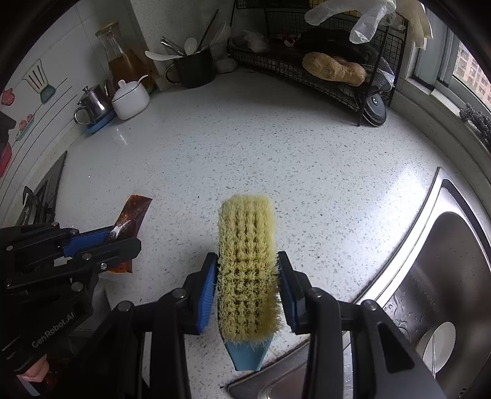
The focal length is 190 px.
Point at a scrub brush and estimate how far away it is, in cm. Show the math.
Pixel: (245, 227)
Endpoints: (218, 271), (277, 270)
Size in pixels = √((277 − 218)² + (271 − 270)²) = 59 px
True size ≈ 3.3 cm
Distance from the camera = focal length × true size ÷ size in pixels = 190 × 3.3 ÷ 59 = 10.6 cm
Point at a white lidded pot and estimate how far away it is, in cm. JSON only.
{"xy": [130, 98], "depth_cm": 29.9}
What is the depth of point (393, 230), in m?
0.15
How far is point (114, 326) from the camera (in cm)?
5.0
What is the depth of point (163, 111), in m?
0.32
